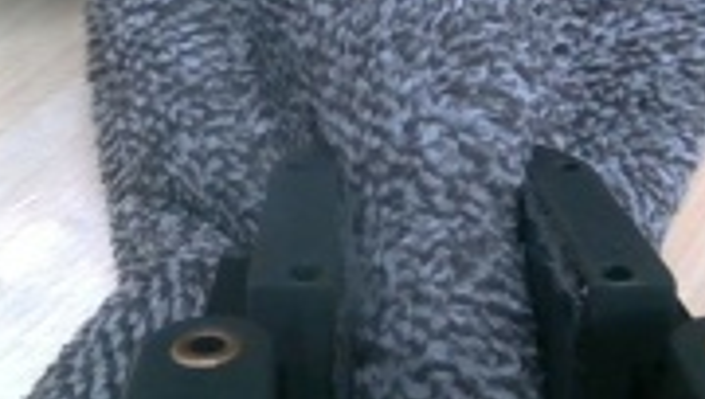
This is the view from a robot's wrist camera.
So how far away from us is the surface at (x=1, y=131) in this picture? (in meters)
The surface at (x=1, y=131) sits about 0.13 meters away.
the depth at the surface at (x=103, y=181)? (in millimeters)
Around 124 millimeters.
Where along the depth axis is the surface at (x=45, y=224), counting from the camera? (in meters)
0.12 meters, roughly.
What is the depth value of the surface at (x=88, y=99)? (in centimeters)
It's about 13 centimeters away.
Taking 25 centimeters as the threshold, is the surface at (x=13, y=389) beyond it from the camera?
No
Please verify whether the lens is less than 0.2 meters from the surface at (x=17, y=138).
Yes
